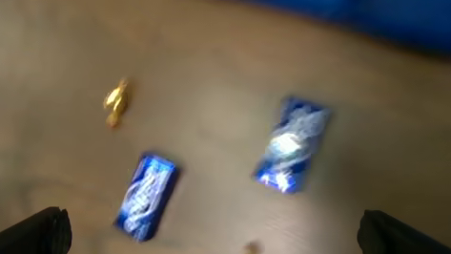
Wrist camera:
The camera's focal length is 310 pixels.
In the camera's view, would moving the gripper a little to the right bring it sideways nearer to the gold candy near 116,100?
No.

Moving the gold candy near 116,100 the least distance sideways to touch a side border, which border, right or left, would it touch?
Left.

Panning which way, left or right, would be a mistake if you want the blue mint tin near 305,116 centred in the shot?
Left.

